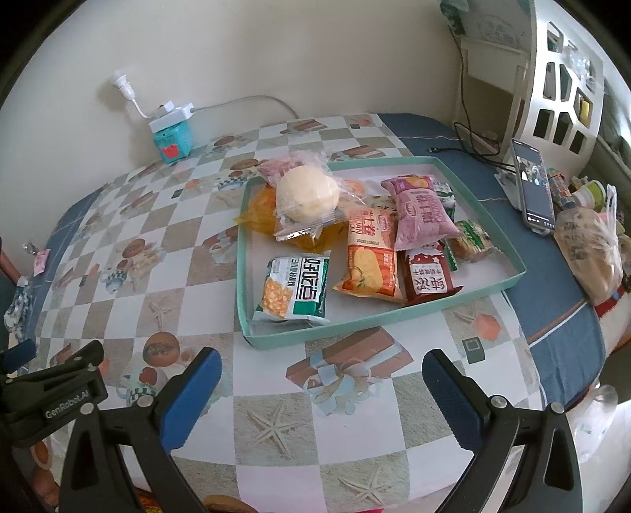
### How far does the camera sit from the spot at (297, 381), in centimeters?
I'd say 18.6 cm.

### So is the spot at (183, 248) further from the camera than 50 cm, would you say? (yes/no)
no

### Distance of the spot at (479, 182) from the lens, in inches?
I'd estimate 13.1 in.

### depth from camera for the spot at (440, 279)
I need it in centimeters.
Roughly 20.1 cm.

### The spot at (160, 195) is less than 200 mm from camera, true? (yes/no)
no

